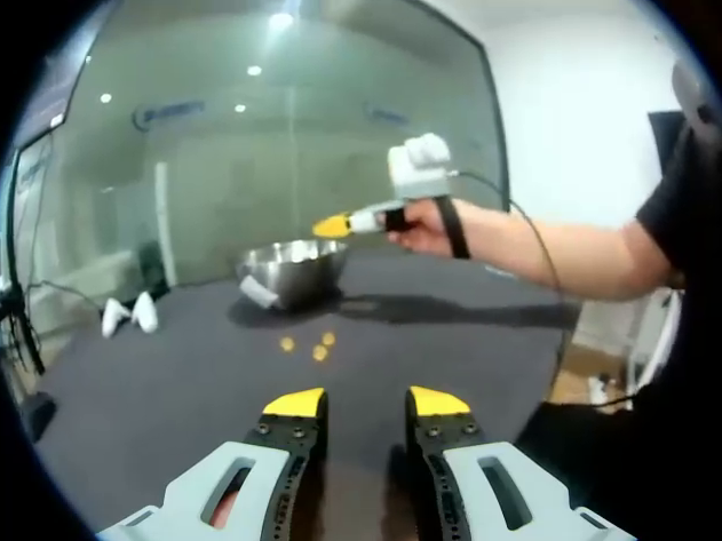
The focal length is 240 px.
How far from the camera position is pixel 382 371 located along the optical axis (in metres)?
0.216

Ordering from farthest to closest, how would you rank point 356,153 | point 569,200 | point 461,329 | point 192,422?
1. point 569,200
2. point 356,153
3. point 461,329
4. point 192,422

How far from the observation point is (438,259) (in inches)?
24.75

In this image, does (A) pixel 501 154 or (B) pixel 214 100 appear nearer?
(B) pixel 214 100

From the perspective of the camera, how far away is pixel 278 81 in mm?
582

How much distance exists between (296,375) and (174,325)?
0.933 feet

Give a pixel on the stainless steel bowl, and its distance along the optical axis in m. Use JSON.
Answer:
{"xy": [294, 269], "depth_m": 0.303}

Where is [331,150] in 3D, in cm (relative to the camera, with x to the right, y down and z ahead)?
(-10.1, -40.0, 73.6)

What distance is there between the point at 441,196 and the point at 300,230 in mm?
569

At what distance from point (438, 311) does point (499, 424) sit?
0.208 metres

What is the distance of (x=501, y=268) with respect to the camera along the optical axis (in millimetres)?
257

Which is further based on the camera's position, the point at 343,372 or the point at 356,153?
the point at 356,153

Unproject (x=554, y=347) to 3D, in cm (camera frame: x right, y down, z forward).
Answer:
(21.7, 8.5, 19.8)

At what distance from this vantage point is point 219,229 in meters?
0.623

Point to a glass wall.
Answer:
[282,134]

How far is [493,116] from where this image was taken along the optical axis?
1097mm

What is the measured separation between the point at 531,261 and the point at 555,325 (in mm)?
104

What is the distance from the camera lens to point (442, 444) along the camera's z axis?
6.0cm

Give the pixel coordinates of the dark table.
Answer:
(165, 384)

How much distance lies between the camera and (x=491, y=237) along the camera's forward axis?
0.813ft
